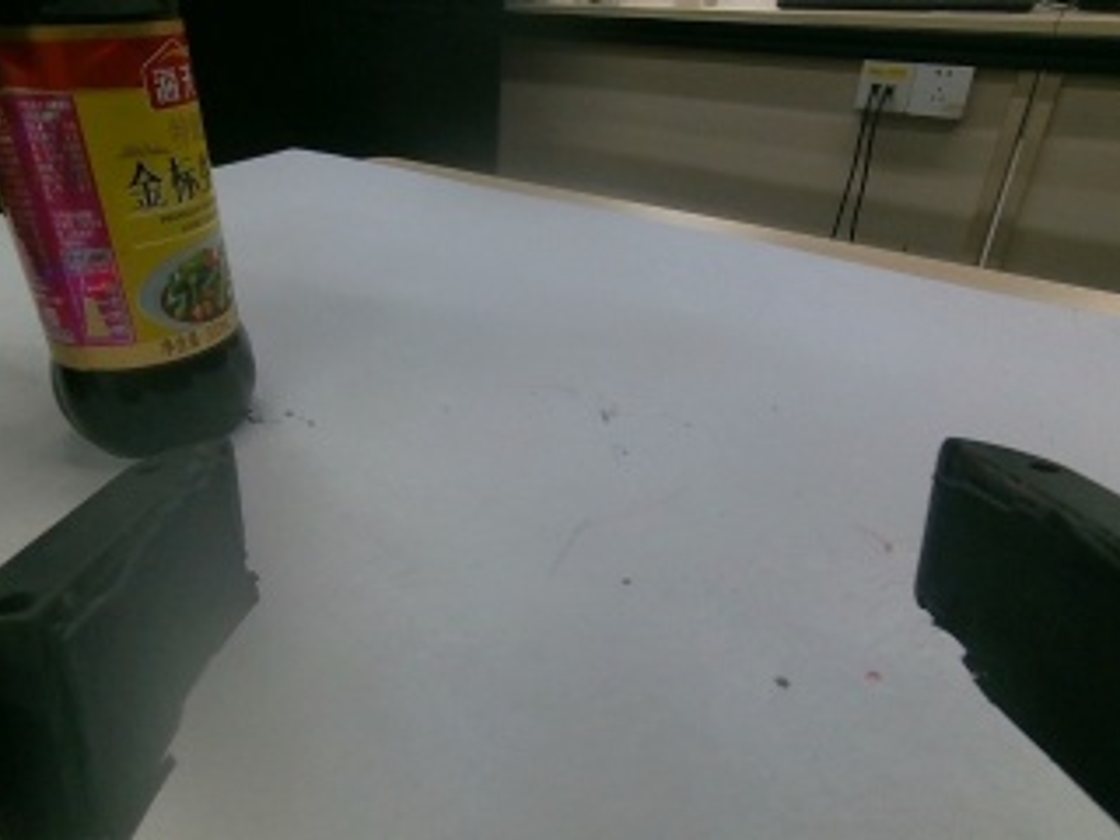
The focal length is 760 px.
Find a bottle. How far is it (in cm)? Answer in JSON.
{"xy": [85, 113], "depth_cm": 20.2}
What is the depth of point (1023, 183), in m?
1.280
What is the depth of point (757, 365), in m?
0.315
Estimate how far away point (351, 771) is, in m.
0.157
